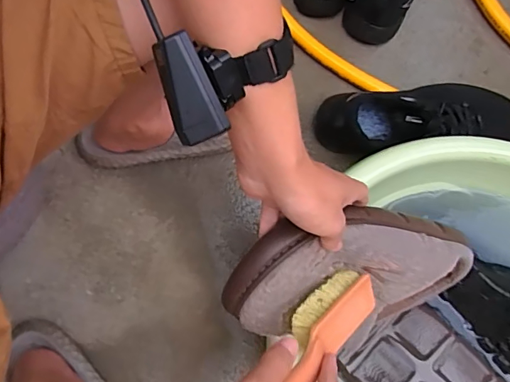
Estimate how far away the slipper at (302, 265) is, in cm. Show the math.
Edge pixels: (249, 331), (416, 217)
True size across the line of sight: about 20.9 cm
Apparent size = sqrt((416 - 249)^2 + (331 - 217)^2) = 202 px
Focal length: about 450 px
Distance from the camera = focal length * true size / apparent size = 450 * 20.9 / 202 = 46.6 cm
